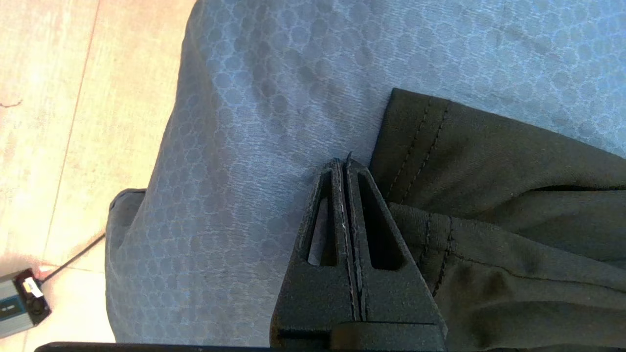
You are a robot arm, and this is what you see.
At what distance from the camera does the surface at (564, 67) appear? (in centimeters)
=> 13.1 cm
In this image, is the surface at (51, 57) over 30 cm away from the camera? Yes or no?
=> Yes
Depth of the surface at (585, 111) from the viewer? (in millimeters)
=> 134 mm
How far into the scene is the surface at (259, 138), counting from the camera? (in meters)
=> 0.123 m
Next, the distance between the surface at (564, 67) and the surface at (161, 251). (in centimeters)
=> 19.1 cm
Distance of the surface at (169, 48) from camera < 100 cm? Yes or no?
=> Yes
